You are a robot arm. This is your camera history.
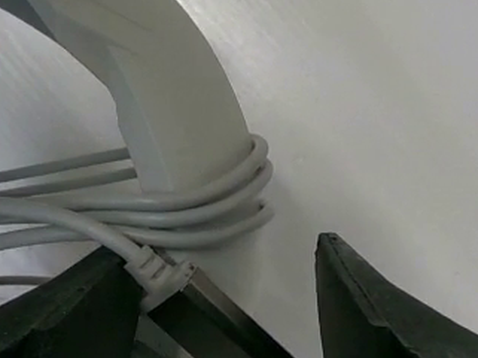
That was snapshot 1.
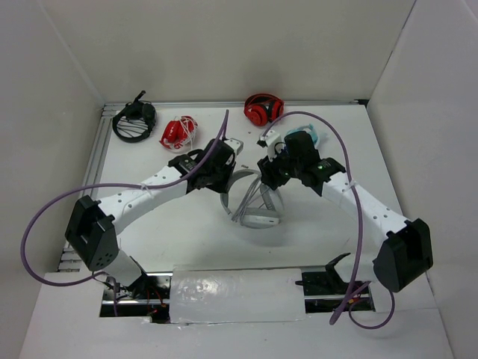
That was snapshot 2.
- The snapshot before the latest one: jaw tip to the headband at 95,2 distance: 66 mm.
